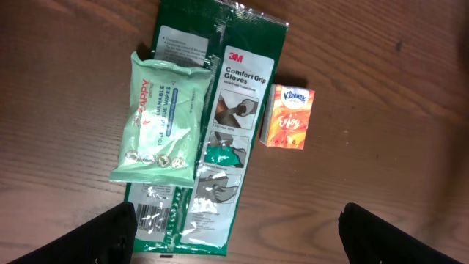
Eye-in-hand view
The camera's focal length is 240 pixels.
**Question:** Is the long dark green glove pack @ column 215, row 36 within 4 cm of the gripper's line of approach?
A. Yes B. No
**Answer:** B

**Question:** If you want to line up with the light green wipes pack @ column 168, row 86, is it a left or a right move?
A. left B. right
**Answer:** A

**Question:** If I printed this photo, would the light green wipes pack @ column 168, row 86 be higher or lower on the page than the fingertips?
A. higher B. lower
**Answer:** A

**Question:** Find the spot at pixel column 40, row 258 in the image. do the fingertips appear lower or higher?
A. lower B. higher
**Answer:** B

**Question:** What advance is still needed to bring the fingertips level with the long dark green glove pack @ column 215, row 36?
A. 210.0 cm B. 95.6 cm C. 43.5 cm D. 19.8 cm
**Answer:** D

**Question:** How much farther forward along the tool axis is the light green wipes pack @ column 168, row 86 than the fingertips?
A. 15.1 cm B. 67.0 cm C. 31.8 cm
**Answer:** A

